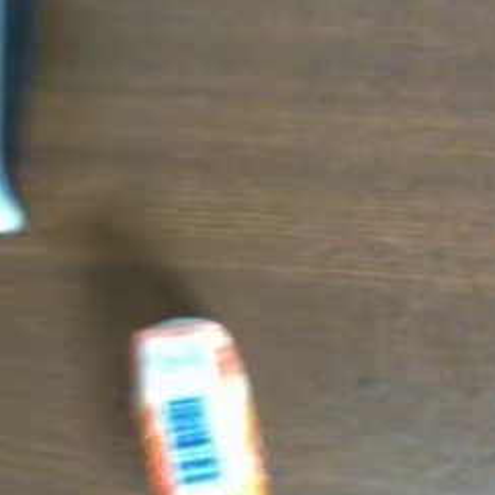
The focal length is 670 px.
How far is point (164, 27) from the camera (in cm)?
23.6
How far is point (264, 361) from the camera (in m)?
0.234
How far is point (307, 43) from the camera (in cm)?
23.3
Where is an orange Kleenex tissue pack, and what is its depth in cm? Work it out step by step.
Position in the image: (199, 428)
Edge pixels: (148, 463), (261, 441)
Apparent size = √((261 − 148)² + (463 − 441)²) = 115 px
Real size ≈ 3.3 cm
Distance = focal length × real size ÷ apparent size = 670 × 3.3 ÷ 115 = 19.2 cm
